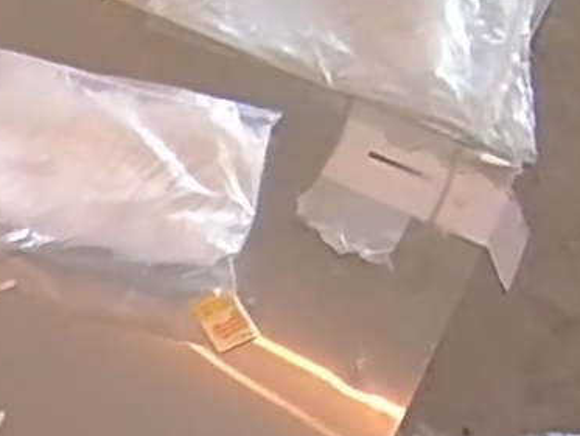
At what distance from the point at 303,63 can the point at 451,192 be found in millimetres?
160

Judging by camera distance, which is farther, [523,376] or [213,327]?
[523,376]

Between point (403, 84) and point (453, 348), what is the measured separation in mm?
514

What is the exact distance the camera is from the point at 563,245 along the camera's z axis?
140.7cm

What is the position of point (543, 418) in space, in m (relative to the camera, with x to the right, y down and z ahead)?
(0.313, 0.250, 1.308)

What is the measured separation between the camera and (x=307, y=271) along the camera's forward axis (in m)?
0.716

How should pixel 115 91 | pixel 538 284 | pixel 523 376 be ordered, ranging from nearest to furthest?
1. pixel 115 91
2. pixel 523 376
3. pixel 538 284

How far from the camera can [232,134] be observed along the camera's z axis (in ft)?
2.330

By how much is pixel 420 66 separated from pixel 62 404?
0.383m

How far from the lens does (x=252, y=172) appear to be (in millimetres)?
696

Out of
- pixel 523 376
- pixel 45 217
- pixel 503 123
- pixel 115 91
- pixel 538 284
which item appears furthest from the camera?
pixel 538 284

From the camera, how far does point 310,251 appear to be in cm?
71.4

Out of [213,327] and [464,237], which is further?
[464,237]

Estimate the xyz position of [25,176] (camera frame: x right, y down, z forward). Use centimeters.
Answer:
(-17.3, -2.7, 64.7)

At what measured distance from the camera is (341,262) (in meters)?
0.705

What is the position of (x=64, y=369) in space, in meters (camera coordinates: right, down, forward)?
(-0.168, 0.113, 0.739)

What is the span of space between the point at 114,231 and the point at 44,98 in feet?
0.414

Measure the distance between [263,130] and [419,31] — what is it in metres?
0.186

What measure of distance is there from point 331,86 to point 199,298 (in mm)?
234

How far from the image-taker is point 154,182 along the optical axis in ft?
2.167

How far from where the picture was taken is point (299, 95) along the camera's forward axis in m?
0.763

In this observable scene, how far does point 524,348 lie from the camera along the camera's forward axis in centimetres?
130.9

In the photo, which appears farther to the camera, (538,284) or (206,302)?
(538,284)
